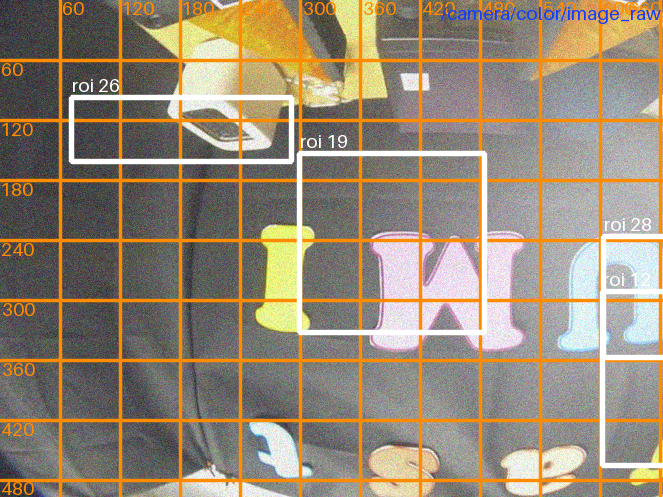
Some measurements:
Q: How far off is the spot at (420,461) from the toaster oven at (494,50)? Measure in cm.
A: 101.8
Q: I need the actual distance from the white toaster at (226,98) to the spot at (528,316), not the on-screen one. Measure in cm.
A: 77.2
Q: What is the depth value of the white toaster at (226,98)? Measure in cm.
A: 43.7
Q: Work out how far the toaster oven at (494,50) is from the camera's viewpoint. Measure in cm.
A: 23.8
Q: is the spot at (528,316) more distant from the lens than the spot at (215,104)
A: yes
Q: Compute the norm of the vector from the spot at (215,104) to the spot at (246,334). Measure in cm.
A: 72.8
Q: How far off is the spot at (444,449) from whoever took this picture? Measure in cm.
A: 74.9
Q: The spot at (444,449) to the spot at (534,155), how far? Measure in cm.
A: 88.8
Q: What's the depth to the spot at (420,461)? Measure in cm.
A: 76.8
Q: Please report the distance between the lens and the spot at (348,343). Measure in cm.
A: 84.8
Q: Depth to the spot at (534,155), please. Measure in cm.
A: 69.9
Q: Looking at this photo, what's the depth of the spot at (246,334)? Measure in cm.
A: 96.2
